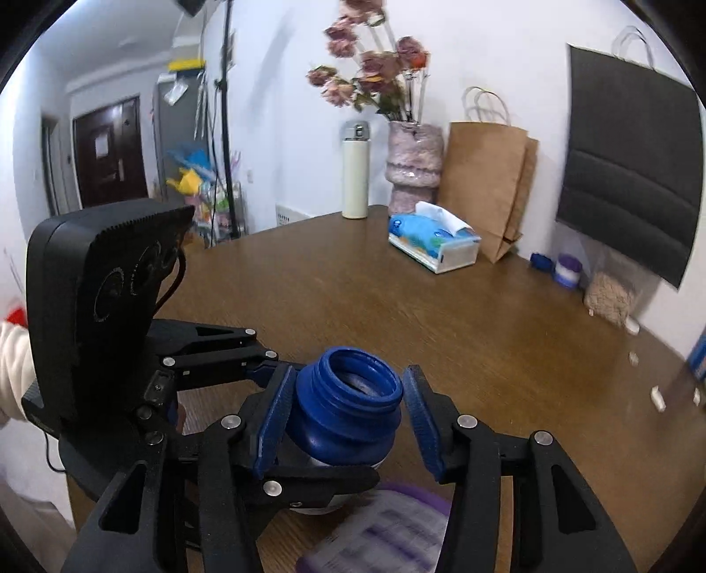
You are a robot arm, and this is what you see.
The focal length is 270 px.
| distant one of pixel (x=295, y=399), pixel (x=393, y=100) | pixel (x=393, y=100) |
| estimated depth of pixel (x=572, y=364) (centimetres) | 23.9 |
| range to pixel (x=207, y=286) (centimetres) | 37.1 |
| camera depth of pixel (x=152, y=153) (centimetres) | 248.9 |
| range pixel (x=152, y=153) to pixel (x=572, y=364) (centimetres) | 415.6 |
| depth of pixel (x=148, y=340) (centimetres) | 11.7 |
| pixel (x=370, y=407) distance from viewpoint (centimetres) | 10.4 |
